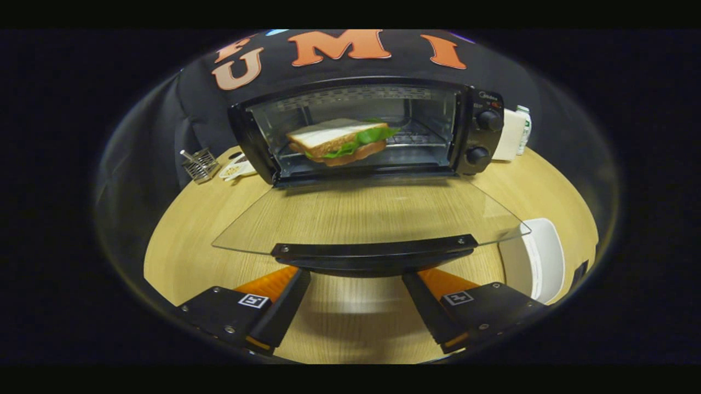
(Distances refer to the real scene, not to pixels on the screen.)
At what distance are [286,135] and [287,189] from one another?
104 millimetres

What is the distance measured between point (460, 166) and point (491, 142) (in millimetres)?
67

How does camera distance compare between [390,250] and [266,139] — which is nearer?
[390,250]

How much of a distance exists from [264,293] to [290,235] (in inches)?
5.14

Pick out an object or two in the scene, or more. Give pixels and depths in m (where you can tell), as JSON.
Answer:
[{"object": "white plate", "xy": [540, 260]}, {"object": "sandwich", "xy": [343, 142], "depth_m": 0.202}, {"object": "wire basket", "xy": [199, 164]}, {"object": "white box", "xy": [508, 135]}, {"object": "small dish", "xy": [237, 171], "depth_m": 0.375}, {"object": "black toaster oven", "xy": [471, 125], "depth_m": 0.166}]

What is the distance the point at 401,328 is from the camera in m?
0.119

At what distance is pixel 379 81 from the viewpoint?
0.507 feet

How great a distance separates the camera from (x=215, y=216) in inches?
10.56

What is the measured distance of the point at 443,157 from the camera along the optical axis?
238 mm

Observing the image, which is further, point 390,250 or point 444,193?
point 444,193

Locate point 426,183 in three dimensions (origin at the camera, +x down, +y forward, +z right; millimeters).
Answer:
(-37, 261, 110)

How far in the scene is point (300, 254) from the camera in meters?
0.115

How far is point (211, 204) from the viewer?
30.1 cm

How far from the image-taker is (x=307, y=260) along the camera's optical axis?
0.381 feet

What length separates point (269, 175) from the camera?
0.261 meters

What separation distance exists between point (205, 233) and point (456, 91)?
451 millimetres

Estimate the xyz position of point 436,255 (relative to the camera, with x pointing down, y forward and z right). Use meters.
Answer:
(0.040, 0.109, 0.056)
